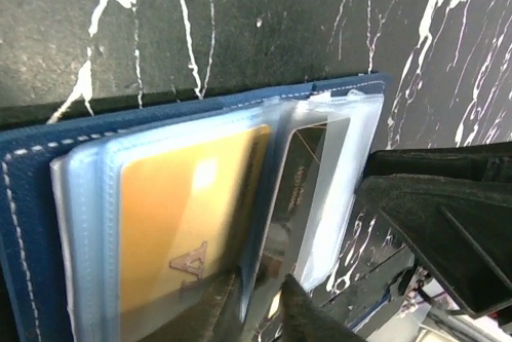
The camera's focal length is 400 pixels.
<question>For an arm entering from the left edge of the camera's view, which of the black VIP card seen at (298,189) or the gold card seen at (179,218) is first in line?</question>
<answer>the gold card</answer>
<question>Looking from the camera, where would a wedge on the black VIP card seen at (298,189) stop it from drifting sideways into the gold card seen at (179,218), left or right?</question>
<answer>left</answer>
